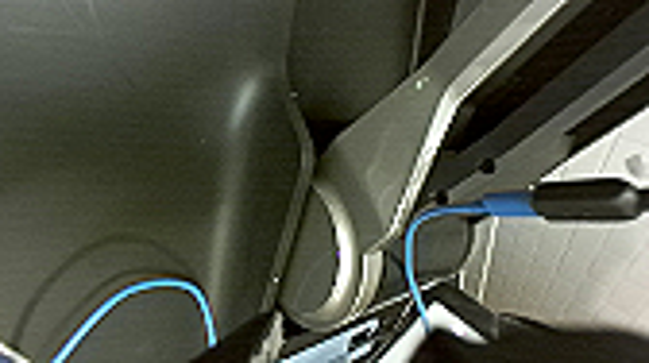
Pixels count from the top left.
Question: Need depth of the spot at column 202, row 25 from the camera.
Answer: ~7.9 inches

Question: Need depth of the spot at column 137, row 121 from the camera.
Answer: ~7.7 inches

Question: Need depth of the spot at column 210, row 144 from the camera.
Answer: ~8.9 inches

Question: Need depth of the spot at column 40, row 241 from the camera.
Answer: ~7.2 inches

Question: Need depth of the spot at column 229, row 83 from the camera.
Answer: ~8.7 inches

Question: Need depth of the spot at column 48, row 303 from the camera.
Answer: ~7.6 inches

